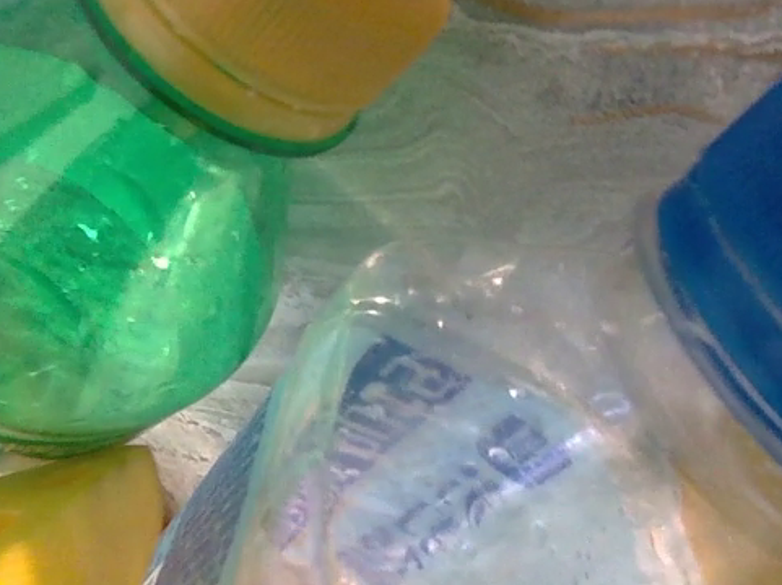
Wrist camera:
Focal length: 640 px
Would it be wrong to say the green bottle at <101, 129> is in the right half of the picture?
Yes.
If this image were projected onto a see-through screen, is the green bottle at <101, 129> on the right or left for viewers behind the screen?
Right.
